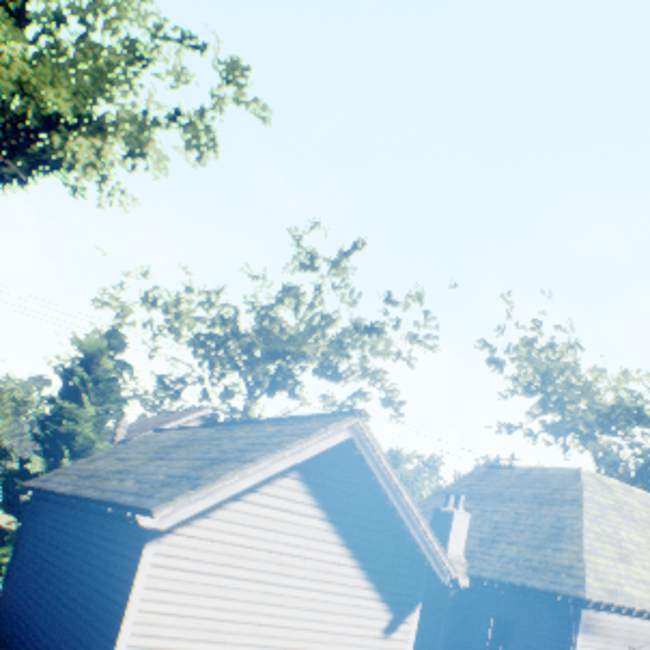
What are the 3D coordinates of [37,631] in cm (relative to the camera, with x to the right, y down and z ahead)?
(-552, 616, 1412)

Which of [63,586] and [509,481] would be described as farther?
[509,481]

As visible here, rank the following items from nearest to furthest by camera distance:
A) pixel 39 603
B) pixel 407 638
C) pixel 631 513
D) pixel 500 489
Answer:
pixel 407 638 → pixel 39 603 → pixel 631 513 → pixel 500 489

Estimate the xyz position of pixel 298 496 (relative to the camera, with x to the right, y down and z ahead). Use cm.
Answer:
(-41, 297, 1165)

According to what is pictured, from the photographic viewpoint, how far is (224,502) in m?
11.1

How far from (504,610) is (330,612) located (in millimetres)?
7175

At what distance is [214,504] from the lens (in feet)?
36.0

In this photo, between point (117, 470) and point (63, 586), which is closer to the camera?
point (63, 586)

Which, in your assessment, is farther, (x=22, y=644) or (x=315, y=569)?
(x=22, y=644)

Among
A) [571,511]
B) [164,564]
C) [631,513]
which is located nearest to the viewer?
[164,564]

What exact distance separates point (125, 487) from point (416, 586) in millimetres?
5529

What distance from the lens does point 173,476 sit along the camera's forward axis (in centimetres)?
1211

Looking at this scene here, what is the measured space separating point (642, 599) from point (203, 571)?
1157cm

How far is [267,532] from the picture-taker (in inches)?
445

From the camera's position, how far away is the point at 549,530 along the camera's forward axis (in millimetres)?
18519

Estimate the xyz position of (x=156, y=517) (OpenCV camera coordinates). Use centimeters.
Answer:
(-229, 278, 998)

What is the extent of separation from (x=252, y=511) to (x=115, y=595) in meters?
2.35

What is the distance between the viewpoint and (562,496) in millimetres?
20636

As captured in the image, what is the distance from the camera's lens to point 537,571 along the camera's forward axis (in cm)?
1644

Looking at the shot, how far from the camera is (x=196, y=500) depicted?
10.3 m

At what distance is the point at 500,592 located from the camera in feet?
55.5

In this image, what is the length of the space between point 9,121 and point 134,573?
70.1ft

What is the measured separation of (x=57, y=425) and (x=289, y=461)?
125ft
